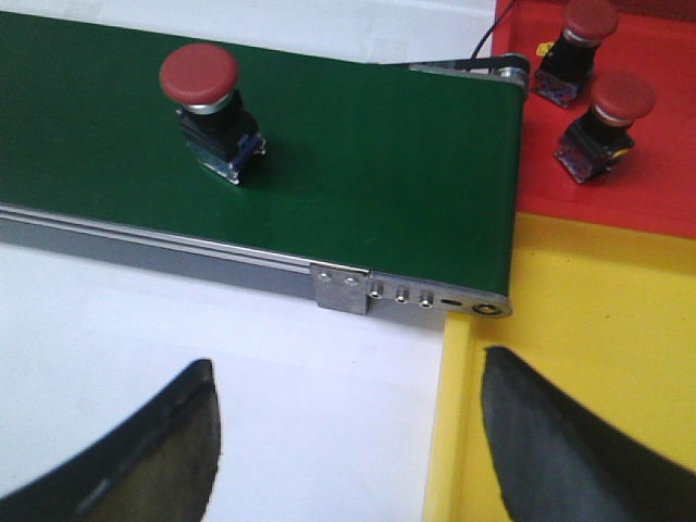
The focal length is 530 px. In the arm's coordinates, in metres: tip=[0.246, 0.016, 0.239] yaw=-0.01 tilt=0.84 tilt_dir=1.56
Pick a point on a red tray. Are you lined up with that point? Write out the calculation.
Red tray: at (648, 195)
Where the gripper would land if lowered straight down: (360, 481)
Gap right in the image ≈ 0.212 m
Gap up in the image ≈ 0.186 m
Image right, in the arm's axes = (cos(yaw), sin(yaw)) = (cos(-0.01), sin(-0.01)) = (1.000, -0.010)
Image up, in the arm's axes = (-sin(yaw), cos(yaw)) = (0.010, 1.000)
Move = gap right × image right + gap up × image up = 0.212 × (1.000, -0.010) + 0.186 × (0.010, 1.000) = (0.214, 0.184) m
Goal = tip + move = (0.246, 0.016) + (0.214, 0.184) = (0.460, 0.200) m
Distance to move = √(0.214² + 0.184²) = 0.282 m
Lined up (within 0.02 m)? 0.282 ≥ 0.02, so no
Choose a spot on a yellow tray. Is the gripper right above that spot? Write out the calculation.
Yellow tray: at (603, 320)
Where the gripper would land if lowered straight down: (360, 481)
Gap right in the image ≈ 0.159 m
Gap up in the image ≈ 0.094 m
Image right, in the arm's axes = (cos(yaw), sin(yaw)) = (cos(-0.01), sin(-0.01)) = (1.000, -0.010)
Image up, in the arm's axes = (-sin(yaw), cos(yaw)) = (0.010, 1.000)
Move = gap right × image right + gap up × image up = 0.159 × (1.000, -0.010) + 0.094 × (0.010, 1.000) = (0.160, 0.092) m
Goal = tip + move = (0.246, 0.016) + (0.160, 0.092) = (0.406, 0.108) m
Distance to move = √(0.160² + 0.092²) = 0.185 m
Lined up (within 0.02 m)? 0.185 ≥ 0.02, so no
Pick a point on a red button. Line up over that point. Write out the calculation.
Red button: at (199, 73)
Where the gripper would land if lowered straight down: (360, 481)
Gap right in the image ≈ -0.074 m
Gap up in the image ≈ 0.171 m
Image right, in the arm's axes = (cos(yaw), sin(yaw)) = (cos(-0.01), sin(-0.01)) = (1.000, -0.010)
Image up, in the arm's axes = (-sin(yaw), cos(yaw)) = (0.010, 1.000)
Move = gap right × image right + gap up × image up = -0.074 × (1.000, -0.010) + 0.171 × (0.010, 1.000) = (-0.072, 0.172) m
Goal = tip + move = (0.246, 0.016) + (-0.072, 0.172) = (0.174, 0.188) m
Distance to move = √((-0.072)² + 0.172²) = 0.186 m
Lined up already (within 0.02 m)? 0.186 ≥ 0.02, so no
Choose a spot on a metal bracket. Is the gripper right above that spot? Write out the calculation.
Metal bracket: at (339, 285)
Where the gripper would land if lowered straight down: (360, 481)
Gap right in the image ≈ -0.010 m
Gap up in the image ≈ 0.101 m
Image right, in the arm's axes = (cos(yaw), sin(yaw)) = (cos(-0.01), sin(-0.01)) = (1.000, -0.010)
Image up, in the arm's axes = (-sin(yaw), cos(yaw)) = (0.010, 1.000)
Move = gap right × image right + gap up × image up = -0.010 × (1.000, -0.010) + 0.101 × (0.010, 1.000) = (-0.009, 0.101) m
Goal = tip + move = (0.246, 0.016) + (-0.009, 0.101) = (0.237, 0.117) m
Distance to move = √((-0.009)² + 0.101²) = 0.101 m
Lined up (within 0.02 m)? 0.101 ≥ 0.02, so no
